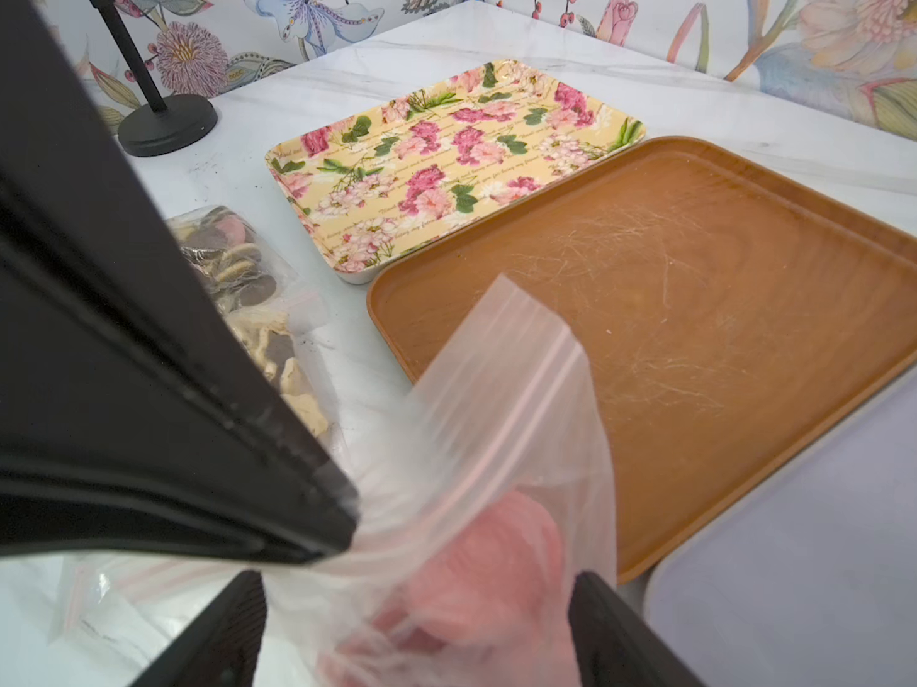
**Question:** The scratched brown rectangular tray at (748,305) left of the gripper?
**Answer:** No

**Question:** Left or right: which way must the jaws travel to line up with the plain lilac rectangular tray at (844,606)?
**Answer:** Pretty sure it's right.

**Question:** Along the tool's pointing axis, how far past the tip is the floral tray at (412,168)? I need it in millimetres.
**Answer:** I'd say 357 millimetres.

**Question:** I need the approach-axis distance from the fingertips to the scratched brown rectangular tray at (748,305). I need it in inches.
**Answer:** 7.2 inches from the fingertips.

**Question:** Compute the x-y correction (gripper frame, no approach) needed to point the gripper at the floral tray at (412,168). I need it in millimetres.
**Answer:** The in-plane displacement from the gripper axis to the floral tray at (412,168) amounts to 8 millimetres left and 62 millimetres up.

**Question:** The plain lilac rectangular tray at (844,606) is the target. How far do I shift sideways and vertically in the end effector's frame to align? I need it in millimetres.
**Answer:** The gripper should go 167 millimetres right and 67 millimetres down.

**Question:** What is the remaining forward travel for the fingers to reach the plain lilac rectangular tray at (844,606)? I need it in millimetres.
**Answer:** 47 millimetres ahead.

